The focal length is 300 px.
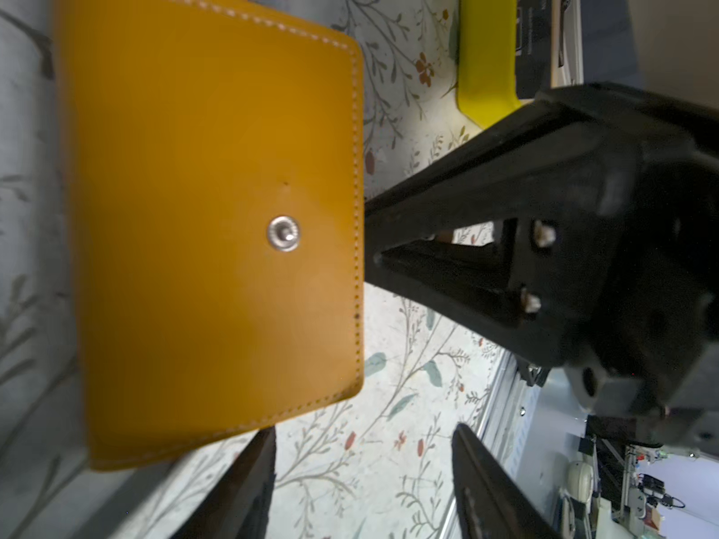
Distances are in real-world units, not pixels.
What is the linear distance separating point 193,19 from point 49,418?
0.096 m

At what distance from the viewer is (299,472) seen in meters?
0.130

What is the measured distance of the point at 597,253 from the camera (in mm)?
72

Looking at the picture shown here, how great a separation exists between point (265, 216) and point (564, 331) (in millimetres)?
88

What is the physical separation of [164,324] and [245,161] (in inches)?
1.63

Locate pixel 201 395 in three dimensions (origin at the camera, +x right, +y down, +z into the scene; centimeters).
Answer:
(-4.0, 3.0, 7.7)

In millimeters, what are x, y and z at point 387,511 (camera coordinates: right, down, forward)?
(16, 131, 174)

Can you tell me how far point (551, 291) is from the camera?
0.268 ft

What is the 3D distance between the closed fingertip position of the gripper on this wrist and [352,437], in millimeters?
64

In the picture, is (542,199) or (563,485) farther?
(563,485)

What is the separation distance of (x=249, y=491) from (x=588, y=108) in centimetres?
12.6

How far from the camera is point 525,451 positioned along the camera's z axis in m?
0.360

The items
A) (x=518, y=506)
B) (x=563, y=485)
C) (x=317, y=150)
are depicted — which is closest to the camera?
(x=518, y=506)

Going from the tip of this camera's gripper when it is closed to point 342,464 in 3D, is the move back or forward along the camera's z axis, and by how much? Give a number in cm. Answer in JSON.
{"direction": "forward", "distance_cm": 5.4}

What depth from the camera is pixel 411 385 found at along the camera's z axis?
0.188 meters

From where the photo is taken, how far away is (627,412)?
3.19 inches

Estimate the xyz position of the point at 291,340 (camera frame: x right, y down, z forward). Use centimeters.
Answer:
(-1.9, 1.9, 8.7)

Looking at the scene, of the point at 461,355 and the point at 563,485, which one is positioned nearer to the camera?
the point at 461,355

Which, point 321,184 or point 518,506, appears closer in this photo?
point 518,506

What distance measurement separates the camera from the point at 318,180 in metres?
0.086

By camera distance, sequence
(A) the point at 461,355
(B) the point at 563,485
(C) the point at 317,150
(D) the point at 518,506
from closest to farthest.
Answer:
1. (D) the point at 518,506
2. (C) the point at 317,150
3. (A) the point at 461,355
4. (B) the point at 563,485

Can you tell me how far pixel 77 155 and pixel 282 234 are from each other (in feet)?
0.144

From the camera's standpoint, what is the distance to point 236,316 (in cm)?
7.9

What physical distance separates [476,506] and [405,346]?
10.8 cm

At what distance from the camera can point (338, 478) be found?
14.6cm

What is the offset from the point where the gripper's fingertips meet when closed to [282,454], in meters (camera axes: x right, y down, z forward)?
(-0.031, 0.020, 0.029)

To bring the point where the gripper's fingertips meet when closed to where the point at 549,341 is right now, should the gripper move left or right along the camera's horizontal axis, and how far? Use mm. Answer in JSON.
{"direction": "right", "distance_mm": 56}
